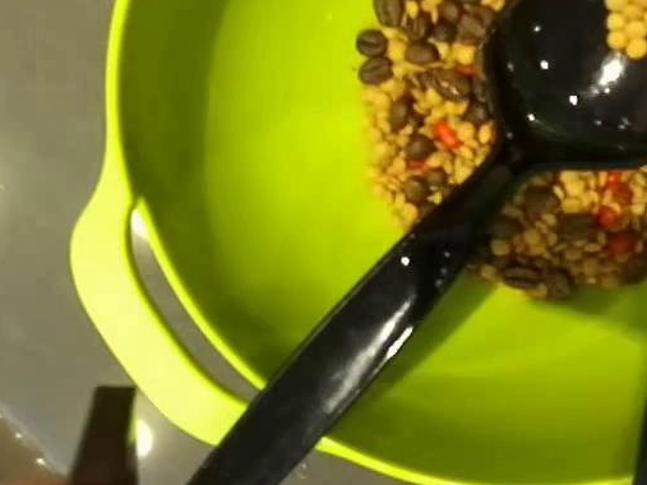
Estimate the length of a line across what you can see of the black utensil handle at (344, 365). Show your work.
Physical size ≈ 2.1 cm
Endpoints: (309, 335), (368, 386)
Size in the image = √((368 − 309)² + (386 − 335)²) = 78 px
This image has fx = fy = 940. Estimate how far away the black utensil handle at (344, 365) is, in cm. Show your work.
Depth = focal length × physical size / size in the image = 940 × 2.1 / 78 = 25.3 cm
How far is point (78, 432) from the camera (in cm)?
44.2
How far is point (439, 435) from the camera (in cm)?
27.0
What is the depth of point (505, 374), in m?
0.285
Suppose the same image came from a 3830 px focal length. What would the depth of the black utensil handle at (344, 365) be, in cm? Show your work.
Depth = focal length × physical size / size in the image = 3830 × 2.1 / 78 = 103.1 cm
